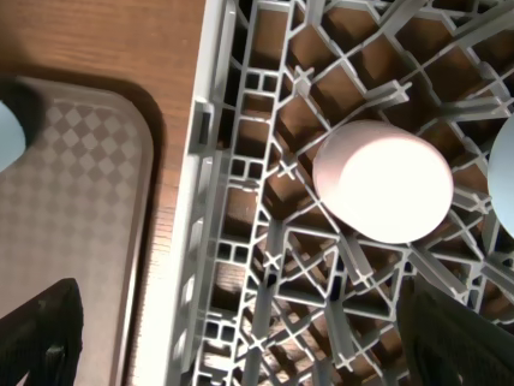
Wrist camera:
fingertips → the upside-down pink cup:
12.7 cm
